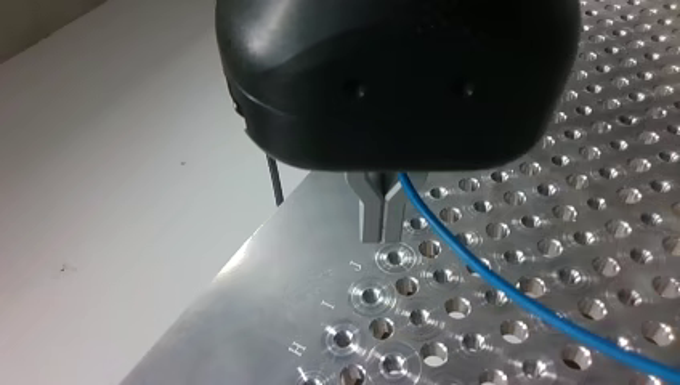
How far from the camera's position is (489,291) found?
7.04 inches

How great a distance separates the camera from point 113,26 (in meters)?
2.01

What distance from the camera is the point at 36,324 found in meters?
1.02

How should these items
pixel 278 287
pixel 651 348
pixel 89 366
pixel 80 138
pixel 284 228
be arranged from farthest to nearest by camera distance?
pixel 80 138
pixel 89 366
pixel 284 228
pixel 278 287
pixel 651 348

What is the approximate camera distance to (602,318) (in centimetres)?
16.6

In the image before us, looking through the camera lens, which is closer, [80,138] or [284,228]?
[284,228]

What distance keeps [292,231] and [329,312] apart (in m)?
0.04

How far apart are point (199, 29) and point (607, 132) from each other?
75.31 inches

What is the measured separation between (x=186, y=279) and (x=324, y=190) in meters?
0.90

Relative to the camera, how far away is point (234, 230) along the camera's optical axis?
3.700ft

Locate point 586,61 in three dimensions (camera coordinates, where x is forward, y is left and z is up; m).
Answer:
(0.268, -0.132, 0.080)

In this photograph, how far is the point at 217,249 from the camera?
109.7 cm

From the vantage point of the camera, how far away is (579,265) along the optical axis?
0.18 m

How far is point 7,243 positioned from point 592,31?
134.8 cm

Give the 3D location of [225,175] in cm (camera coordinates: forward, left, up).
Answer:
(127.4, 31.4, 8.4)

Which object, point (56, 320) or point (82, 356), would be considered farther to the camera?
point (56, 320)

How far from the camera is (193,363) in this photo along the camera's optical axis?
0.572 ft

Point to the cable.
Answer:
(497, 281)
